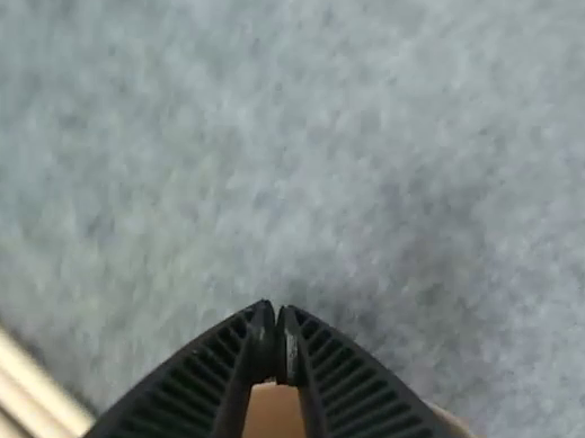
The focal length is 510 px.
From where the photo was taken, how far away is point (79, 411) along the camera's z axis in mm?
145

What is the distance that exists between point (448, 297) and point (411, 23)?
10.6cm

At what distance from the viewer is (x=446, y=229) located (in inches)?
7.44

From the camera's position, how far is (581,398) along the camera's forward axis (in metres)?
0.194

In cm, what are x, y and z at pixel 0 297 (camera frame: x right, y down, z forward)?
(-8.2, 2.2, 14.7)

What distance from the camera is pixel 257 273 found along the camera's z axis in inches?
6.48

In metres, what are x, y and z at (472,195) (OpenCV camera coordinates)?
(0.070, -0.009, 0.196)

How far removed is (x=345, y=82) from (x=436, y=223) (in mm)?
62

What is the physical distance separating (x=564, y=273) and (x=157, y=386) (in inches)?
6.81

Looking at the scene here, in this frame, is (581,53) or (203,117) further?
(581,53)

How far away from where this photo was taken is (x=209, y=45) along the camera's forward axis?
177mm

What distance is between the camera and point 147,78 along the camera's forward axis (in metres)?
0.169

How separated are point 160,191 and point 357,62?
3.41 inches

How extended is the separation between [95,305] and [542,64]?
197 mm

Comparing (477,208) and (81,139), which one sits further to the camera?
(477,208)

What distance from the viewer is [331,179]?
0.589 feet

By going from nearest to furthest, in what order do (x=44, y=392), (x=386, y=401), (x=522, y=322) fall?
(x=386, y=401), (x=44, y=392), (x=522, y=322)

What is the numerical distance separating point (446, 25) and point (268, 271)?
4.79 inches

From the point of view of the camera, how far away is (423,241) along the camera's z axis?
18.5 cm

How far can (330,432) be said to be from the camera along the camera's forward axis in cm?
8.7

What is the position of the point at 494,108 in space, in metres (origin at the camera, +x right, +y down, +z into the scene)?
(0.082, -0.045, 0.205)

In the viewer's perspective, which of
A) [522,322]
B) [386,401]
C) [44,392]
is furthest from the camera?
[522,322]
